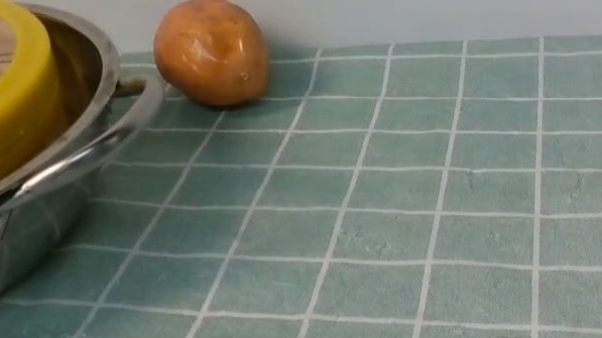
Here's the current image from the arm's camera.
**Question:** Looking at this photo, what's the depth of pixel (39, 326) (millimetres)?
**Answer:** 412 millimetres.

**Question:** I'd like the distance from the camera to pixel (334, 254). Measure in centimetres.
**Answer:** 42.4 centimetres.

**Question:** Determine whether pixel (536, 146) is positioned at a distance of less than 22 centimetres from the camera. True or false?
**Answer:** False.

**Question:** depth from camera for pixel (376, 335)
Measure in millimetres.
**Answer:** 372 millimetres.

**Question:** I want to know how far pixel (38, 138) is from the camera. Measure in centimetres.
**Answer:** 42.0 centimetres.

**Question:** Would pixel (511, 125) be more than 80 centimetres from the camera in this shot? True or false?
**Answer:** False.

